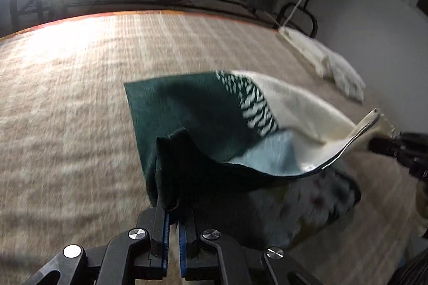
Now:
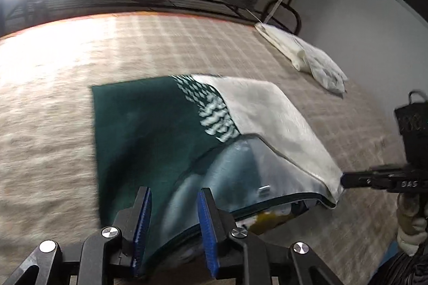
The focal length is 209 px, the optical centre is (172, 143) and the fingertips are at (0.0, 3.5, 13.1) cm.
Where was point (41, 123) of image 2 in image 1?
[68, 127]
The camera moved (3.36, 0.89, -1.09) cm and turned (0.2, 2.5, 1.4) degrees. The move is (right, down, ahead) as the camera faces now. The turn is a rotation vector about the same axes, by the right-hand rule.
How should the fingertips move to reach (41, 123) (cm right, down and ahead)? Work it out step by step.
In image 1: (68, 127)
Lens distortion: too large to triangulate
Estimated depth ≈ 21.0 cm
Right of the camera ≈ -15.4 cm
Down from the camera ≈ -2.3 cm
Offset = (right, down, depth) − fingertips = (-15.4, -2.3, 21.0) − (0.0, 3.5, 13.1) = (-15.4, -5.8, 7.9) cm
Between the fingers? no
